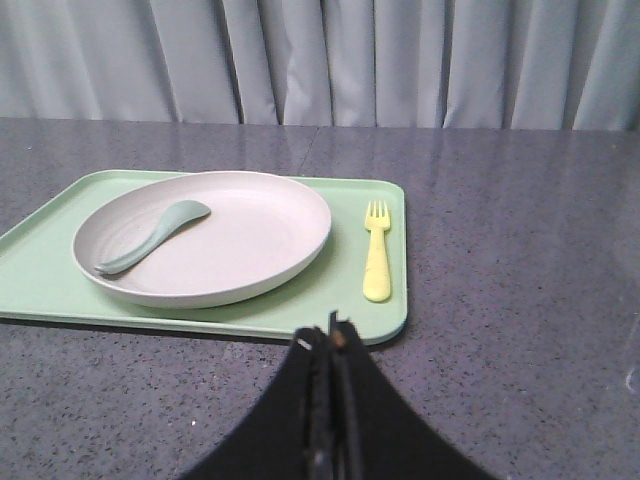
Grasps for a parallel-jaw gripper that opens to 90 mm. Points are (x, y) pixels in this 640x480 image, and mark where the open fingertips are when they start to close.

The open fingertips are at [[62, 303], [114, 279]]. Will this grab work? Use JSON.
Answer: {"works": true}

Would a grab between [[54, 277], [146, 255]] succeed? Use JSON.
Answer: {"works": true}

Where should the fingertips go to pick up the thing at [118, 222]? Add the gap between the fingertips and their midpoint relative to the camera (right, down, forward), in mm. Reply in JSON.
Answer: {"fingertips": [[66, 260], [136, 250]], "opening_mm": 59, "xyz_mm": [-193, 24, 445]}

